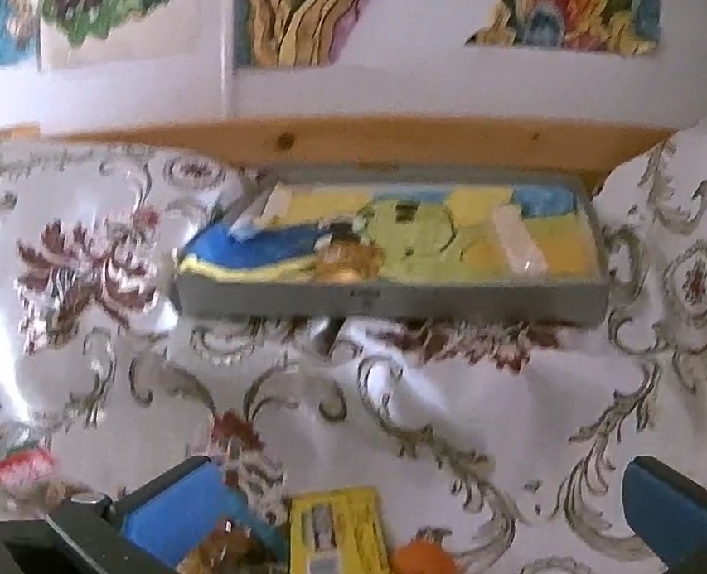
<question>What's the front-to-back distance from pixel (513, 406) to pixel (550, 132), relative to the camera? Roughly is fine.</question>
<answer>27 cm</answer>
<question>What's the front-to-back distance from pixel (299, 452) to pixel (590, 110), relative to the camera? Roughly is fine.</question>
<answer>31 cm</answer>
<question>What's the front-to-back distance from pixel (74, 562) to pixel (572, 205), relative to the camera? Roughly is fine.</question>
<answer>55 cm</answer>
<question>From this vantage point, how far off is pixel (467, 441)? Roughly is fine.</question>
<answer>37 cm</answer>
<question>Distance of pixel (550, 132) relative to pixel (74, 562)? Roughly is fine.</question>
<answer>66 cm</answer>
